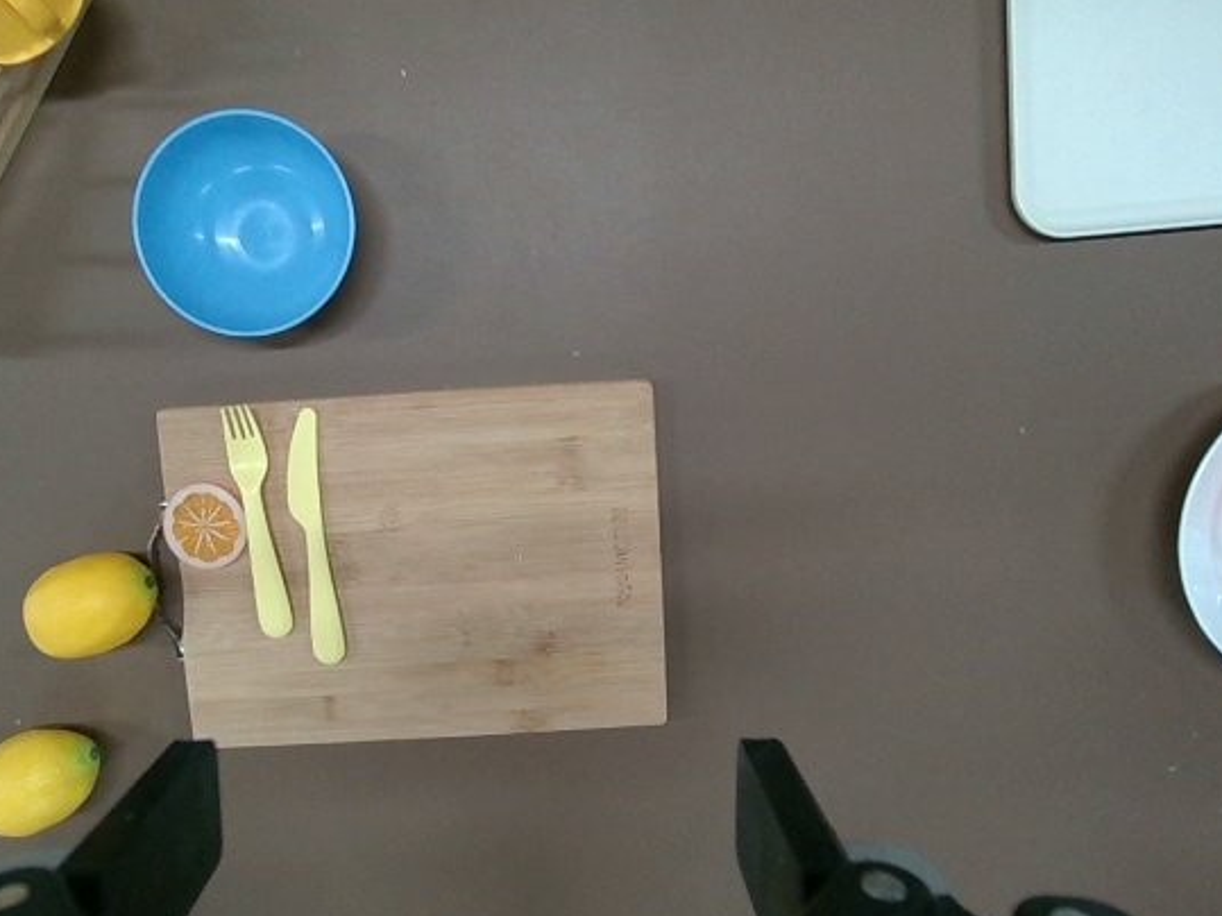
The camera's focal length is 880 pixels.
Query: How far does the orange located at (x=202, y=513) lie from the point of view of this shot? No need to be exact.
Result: 581 mm from the camera.
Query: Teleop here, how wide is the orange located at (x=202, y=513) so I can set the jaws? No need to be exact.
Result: 53 mm
